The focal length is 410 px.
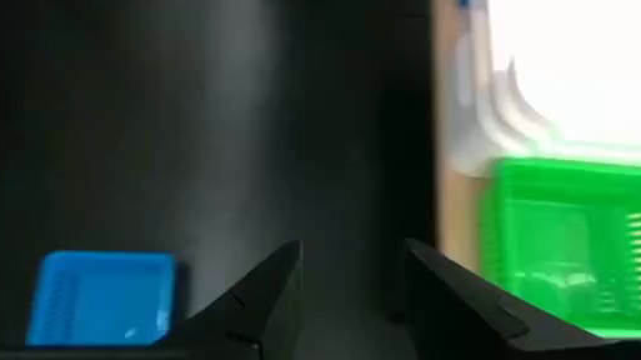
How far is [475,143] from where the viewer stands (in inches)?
11.58

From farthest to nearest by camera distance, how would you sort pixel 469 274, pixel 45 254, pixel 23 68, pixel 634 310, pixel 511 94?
pixel 23 68, pixel 45 254, pixel 634 310, pixel 511 94, pixel 469 274

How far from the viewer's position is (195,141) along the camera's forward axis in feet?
1.582

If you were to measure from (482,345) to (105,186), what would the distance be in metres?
0.472

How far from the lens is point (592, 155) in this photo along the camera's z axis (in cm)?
28.1

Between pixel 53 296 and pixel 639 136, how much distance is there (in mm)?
494

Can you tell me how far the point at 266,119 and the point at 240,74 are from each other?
0.228 ft

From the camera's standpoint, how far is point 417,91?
0.534m

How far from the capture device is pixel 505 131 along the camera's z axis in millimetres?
267

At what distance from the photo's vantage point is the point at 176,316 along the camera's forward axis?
42.0 centimetres

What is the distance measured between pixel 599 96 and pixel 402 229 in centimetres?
25.4

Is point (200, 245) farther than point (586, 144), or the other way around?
point (200, 245)

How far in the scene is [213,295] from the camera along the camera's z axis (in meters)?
0.431

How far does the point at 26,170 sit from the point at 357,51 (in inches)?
16.44

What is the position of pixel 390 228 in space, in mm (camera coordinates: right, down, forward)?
(81, 56, 474)

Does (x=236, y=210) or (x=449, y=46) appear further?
(x=236, y=210)

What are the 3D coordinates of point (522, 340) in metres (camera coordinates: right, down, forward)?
(0.030, 0.024, 0.059)

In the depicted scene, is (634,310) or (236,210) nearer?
(634,310)

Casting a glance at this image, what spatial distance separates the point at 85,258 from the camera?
374 millimetres

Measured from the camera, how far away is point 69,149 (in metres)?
0.465

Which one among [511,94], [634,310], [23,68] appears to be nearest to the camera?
[511,94]

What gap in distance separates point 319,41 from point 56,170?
1.148 ft

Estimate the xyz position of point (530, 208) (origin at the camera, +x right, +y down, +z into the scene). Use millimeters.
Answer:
(178, 24, 344)
